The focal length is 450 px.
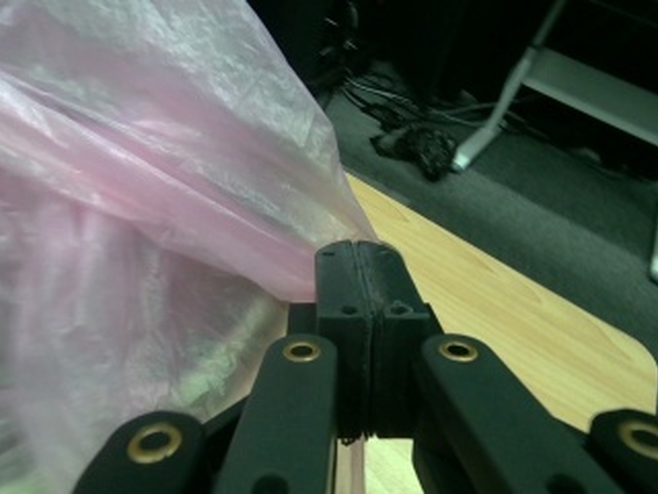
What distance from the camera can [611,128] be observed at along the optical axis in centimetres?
185.7

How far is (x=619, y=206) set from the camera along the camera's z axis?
174.6 cm

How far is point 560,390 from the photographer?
35.4 centimetres

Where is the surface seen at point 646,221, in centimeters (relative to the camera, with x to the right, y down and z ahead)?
(120.8, -9.8, 172.0)

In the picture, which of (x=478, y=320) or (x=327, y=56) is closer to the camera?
(x=478, y=320)

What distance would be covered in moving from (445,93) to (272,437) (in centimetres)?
211.8

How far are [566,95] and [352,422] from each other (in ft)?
6.23

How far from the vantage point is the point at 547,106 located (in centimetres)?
189.7

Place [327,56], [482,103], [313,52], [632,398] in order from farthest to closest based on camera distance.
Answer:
1. [482,103]
2. [327,56]
3. [313,52]
4. [632,398]

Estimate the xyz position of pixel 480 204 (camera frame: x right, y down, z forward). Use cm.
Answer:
(52.7, -14.7, 157.2)

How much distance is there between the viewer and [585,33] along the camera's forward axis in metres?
1.65

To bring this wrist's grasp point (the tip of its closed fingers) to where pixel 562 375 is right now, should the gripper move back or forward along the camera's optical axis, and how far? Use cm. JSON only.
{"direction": "forward", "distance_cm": 25.1}

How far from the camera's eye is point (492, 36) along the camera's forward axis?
5.851 ft

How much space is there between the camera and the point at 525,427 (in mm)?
57

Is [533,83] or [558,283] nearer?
[558,283]

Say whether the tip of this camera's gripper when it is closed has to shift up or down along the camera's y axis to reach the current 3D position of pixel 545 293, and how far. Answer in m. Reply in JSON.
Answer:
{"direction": "down", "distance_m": 0.035}

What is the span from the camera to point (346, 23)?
5.763 feet

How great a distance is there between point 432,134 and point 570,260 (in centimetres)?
62.5

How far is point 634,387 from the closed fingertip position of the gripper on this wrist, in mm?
372

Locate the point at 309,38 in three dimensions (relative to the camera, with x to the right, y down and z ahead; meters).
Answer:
(-0.067, -0.713, 1.519)

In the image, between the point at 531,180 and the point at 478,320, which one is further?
the point at 531,180

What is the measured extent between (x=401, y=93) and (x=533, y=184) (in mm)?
668

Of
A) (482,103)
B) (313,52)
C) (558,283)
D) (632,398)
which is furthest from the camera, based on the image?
(482,103)

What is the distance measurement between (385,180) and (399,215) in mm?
1129

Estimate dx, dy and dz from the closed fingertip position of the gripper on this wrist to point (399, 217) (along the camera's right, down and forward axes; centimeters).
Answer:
(6.5, -3.8, 33.6)

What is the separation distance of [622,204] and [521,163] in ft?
1.34

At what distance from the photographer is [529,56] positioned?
1617 millimetres
